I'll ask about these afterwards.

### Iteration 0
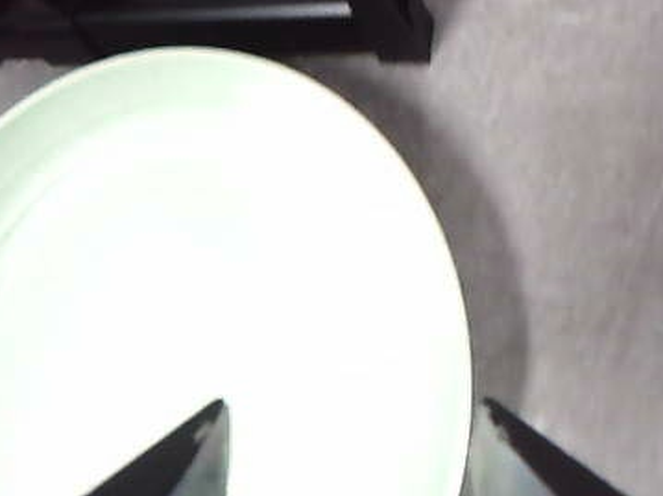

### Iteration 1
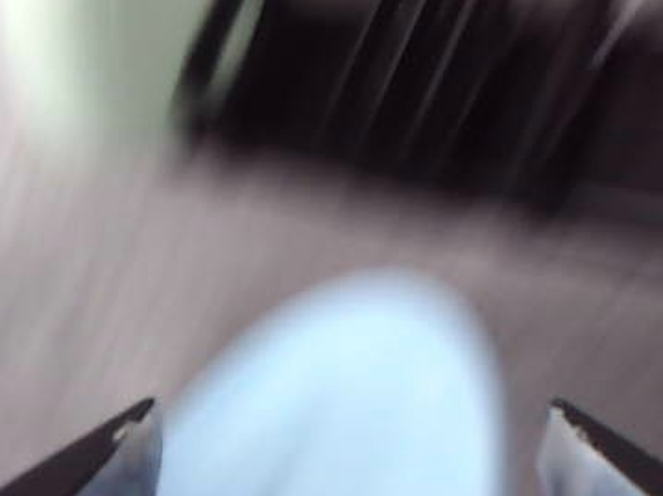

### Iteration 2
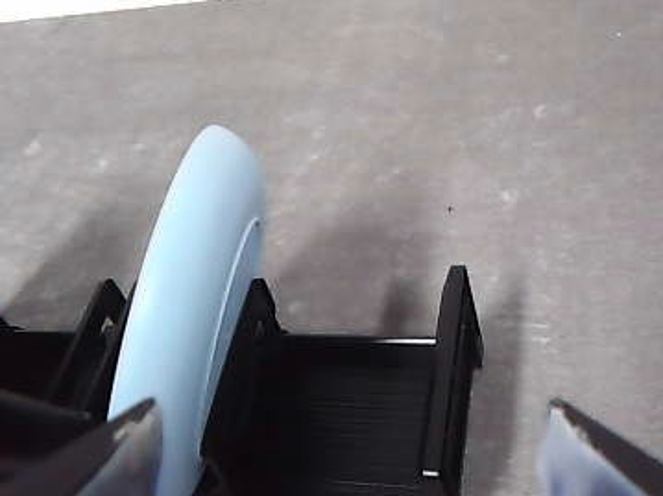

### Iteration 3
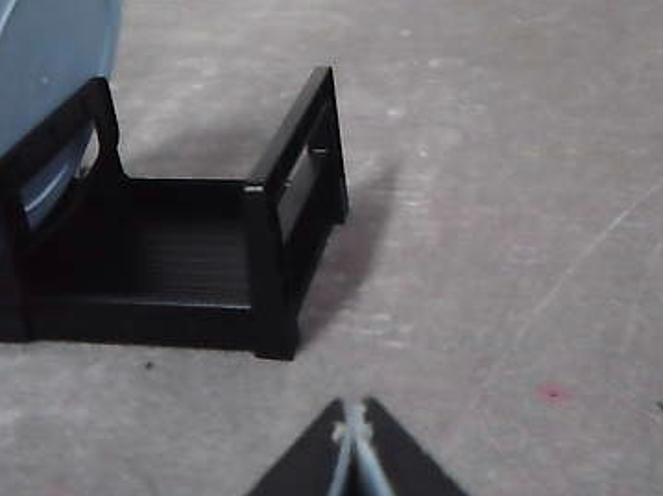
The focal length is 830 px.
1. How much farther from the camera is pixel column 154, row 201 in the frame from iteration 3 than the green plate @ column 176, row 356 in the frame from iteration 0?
170 mm.
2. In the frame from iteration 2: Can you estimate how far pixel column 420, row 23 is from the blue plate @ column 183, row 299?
Approx. 459 mm.
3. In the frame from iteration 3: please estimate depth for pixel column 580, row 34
Approx. 603 mm.
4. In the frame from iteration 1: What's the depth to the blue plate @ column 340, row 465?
Approx. 380 mm.
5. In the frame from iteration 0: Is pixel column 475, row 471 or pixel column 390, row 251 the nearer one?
Pixel column 475, row 471.
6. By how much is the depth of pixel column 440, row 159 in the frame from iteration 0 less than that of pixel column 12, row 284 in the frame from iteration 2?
368 mm.
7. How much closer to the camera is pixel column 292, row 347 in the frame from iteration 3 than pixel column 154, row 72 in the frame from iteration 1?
79 mm.
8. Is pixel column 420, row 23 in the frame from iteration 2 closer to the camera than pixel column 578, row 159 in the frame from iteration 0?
No.
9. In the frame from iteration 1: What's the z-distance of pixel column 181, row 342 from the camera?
Approx. 455 mm.
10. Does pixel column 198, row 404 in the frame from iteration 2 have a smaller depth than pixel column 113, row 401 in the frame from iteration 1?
Yes.
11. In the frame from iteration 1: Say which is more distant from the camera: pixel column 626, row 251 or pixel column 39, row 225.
Pixel column 39, row 225.
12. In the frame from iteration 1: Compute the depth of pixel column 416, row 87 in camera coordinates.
Approx. 365 mm.
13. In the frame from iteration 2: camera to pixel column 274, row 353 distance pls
Approx. 487 mm.
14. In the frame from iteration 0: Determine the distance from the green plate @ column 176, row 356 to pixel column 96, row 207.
Approx. 63 mm.
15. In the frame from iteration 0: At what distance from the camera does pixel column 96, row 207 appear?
Approx. 289 mm.
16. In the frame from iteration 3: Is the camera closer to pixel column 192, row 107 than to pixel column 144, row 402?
No.
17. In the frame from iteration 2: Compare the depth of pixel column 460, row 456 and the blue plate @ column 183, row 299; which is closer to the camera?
The blue plate @ column 183, row 299.
